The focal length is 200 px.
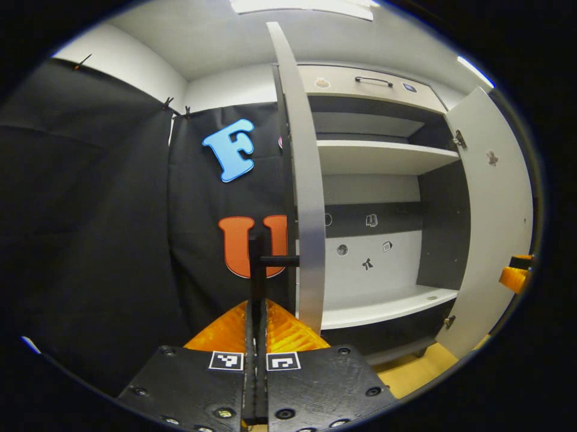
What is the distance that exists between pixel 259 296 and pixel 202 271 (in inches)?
27.38

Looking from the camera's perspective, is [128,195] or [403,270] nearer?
[128,195]

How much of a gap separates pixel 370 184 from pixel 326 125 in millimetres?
268

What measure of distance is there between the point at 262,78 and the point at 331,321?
6.021ft

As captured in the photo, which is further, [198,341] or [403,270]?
[403,270]

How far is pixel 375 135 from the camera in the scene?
0.579 meters

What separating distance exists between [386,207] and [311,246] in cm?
58.7

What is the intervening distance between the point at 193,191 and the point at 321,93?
0.650m

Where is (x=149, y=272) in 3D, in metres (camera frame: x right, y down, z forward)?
(-0.489, 0.231, 0.529)

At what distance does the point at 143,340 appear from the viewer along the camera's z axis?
38.3 centimetres

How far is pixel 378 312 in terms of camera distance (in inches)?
15.70

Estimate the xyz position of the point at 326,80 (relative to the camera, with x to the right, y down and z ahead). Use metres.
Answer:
(0.106, -0.366, 0.343)

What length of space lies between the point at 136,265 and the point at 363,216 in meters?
0.793

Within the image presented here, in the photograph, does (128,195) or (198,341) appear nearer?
(198,341)

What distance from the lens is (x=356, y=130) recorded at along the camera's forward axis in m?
0.553

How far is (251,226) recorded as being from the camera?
29.81 inches

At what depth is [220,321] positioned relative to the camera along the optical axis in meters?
0.097

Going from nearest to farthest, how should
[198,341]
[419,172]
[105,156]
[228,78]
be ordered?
[198,341], [105,156], [419,172], [228,78]

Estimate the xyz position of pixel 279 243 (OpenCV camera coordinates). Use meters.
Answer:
(-0.036, 0.126, 0.769)

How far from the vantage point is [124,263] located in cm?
42.4

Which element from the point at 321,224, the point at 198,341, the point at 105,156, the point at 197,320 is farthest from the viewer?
the point at 197,320

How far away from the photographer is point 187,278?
0.687 m

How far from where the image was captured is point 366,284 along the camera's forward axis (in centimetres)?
61.7
